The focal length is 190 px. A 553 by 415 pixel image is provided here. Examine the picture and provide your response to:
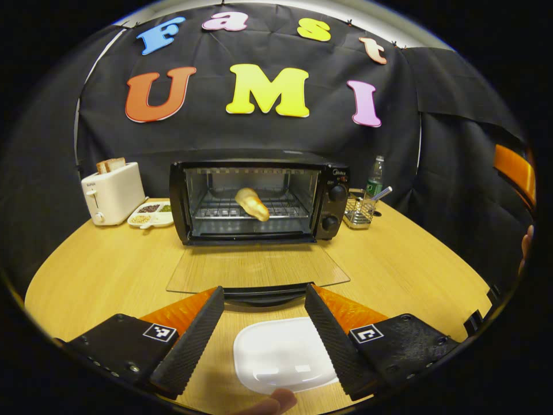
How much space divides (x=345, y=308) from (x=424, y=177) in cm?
105.7

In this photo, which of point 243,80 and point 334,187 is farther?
point 243,80

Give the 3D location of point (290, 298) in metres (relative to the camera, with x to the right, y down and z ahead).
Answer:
(0.019, 0.136, 0.215)

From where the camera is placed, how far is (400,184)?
842 mm

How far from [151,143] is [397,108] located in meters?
1.174

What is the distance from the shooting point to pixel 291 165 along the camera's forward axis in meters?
0.308

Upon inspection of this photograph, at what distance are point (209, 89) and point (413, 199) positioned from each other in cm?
118.8

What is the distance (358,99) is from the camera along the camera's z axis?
637 millimetres

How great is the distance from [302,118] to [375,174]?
1.223 feet

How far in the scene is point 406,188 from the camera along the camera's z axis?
860 mm

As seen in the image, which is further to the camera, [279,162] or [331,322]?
[279,162]

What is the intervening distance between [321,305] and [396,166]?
97.1 centimetres

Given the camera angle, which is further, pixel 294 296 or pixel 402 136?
pixel 402 136

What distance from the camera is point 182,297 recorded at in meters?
0.219

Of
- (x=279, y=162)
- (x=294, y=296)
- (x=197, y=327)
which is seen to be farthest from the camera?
(x=279, y=162)

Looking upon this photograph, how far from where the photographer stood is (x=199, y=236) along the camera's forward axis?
33.2cm

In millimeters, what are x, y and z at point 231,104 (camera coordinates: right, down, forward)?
(-163, -438, 573)

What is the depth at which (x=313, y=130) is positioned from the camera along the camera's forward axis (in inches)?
26.81

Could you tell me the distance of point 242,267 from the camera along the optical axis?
301 mm

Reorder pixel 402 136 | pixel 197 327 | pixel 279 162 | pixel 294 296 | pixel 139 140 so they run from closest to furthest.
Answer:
pixel 197 327, pixel 294 296, pixel 279 162, pixel 139 140, pixel 402 136

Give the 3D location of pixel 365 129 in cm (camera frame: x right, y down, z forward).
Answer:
(41.2, -40.7, 70.5)

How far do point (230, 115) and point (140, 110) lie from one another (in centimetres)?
38.1

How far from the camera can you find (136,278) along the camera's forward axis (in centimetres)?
22.9
